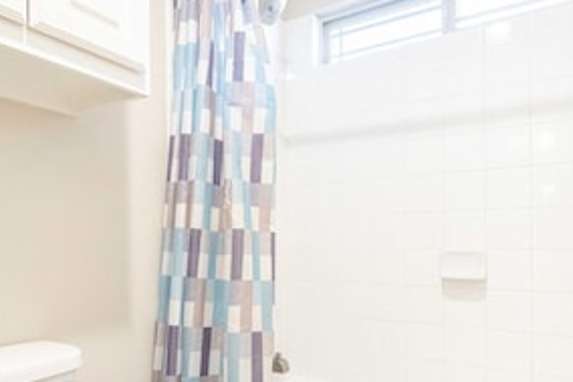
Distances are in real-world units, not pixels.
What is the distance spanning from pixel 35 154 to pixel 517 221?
1.62 metres

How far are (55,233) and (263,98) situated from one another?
28.8 inches

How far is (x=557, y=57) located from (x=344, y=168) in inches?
34.6

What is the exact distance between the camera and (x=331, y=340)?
6.67 feet

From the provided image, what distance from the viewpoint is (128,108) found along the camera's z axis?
4.57ft

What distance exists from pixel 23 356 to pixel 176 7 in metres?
1.19

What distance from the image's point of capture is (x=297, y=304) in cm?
215

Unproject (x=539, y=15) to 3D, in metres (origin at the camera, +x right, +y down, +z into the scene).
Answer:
(0.91, -0.61, 1.80)

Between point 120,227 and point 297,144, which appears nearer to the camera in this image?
point 120,227

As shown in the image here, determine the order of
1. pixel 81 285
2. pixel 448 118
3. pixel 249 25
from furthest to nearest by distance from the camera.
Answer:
pixel 448 118
pixel 249 25
pixel 81 285

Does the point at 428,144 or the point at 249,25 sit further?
the point at 428,144

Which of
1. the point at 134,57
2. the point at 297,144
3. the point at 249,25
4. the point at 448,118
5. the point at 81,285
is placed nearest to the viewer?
the point at 134,57

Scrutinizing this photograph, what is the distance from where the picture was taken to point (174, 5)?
1.60m

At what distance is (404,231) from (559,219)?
55 centimetres

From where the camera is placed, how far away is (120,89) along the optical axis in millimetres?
1036

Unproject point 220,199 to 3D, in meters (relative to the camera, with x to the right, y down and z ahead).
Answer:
(-0.21, 0.04, 1.41)

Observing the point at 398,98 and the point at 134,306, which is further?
the point at 398,98

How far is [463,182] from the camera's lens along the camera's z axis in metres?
1.85

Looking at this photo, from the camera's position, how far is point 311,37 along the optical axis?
2286 mm

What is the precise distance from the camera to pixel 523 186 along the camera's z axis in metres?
1.74

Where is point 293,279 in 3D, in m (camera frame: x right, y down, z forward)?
(0.02, 0.45, 2.18)

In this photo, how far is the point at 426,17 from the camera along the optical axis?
7.00ft

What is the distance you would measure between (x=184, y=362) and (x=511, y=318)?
122 centimetres
